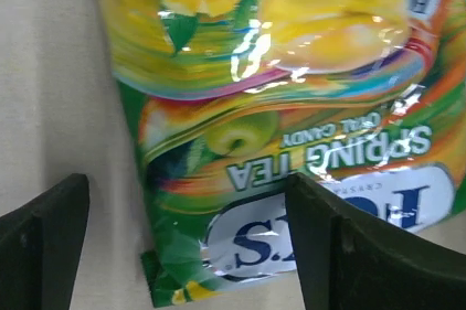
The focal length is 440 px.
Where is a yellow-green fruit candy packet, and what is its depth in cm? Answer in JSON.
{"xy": [286, 6], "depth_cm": 12.3}
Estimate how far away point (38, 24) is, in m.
0.135
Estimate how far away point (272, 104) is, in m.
0.134
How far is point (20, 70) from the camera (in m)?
0.138
